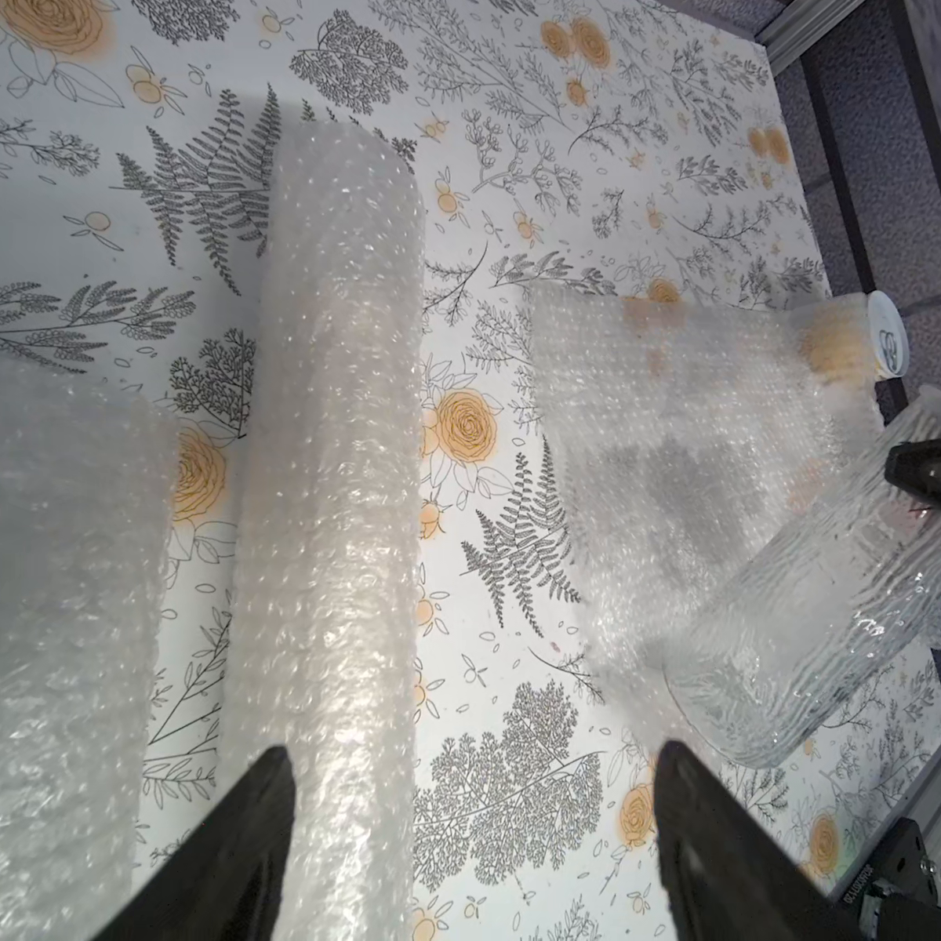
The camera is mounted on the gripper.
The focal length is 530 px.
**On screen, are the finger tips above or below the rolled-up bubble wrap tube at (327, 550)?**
In the picture, the finger tips are below the rolled-up bubble wrap tube at (327, 550).

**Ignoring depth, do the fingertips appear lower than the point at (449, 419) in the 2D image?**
Yes.

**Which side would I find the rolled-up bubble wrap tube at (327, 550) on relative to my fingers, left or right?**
To line up with the rolled-up bubble wrap tube at (327, 550), the gripper must shift left.

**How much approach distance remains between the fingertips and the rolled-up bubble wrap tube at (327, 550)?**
Along where the gripper points, the separation between its tips and the rolled-up bubble wrap tube at (327, 550) is 9.2 centimetres.

